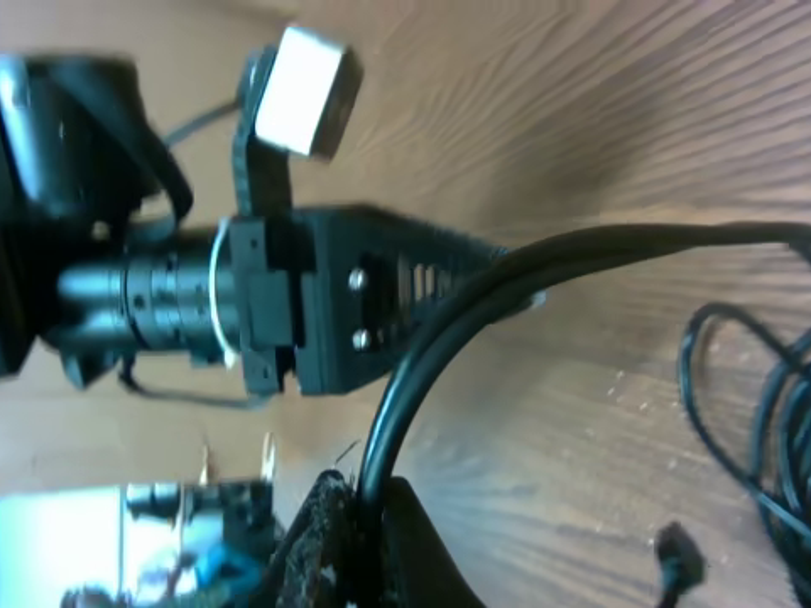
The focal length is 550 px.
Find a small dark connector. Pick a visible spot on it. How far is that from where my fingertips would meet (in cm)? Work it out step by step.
Where the fingertips would meet: at (377, 502), depth ≈ 9.5 cm
Small dark connector: at (673, 544), depth ≈ 24.8 cm
Ahead = object depth - fingertip depth = 24.8 - 9.5 = 15.3 cm
Right of the fingertips ≈ 13.4 cm
Down from the fingertips ≈ 7.6 cm
Total distance = √(ahead² + right² + down²) = √(15.3² + 13.4² + 7.6²) = 21.7 cm
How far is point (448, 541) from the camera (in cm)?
41.5
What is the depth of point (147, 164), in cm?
21.9
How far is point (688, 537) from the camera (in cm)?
24.1
